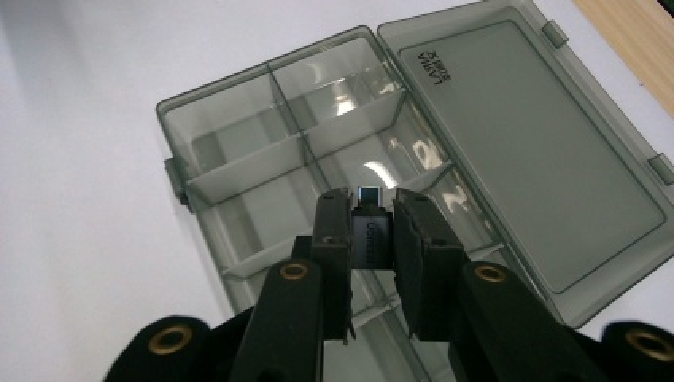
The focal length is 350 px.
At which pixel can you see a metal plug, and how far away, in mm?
[369,231], 85 mm

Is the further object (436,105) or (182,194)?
(436,105)

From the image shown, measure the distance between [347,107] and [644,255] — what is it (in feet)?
0.665

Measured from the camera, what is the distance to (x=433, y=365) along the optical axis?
0.188 metres

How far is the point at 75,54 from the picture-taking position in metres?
0.241

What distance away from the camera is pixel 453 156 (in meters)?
0.187

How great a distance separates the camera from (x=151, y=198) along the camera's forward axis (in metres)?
0.212

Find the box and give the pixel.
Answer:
(253,150)

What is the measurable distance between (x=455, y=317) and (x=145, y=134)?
0.739 ft

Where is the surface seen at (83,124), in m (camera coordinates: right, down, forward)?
(-0.166, -0.043, 0.225)

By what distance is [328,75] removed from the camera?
0.225 meters

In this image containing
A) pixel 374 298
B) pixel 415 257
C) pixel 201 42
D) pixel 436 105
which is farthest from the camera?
pixel 201 42

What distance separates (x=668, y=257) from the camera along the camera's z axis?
205 millimetres

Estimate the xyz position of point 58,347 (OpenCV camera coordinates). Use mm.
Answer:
(-151, 85, 186)

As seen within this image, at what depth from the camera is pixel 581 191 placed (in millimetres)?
218

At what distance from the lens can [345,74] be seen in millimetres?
233

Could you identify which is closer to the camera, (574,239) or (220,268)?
(220,268)

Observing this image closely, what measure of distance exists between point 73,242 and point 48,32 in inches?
6.24

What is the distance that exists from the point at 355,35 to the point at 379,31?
25mm
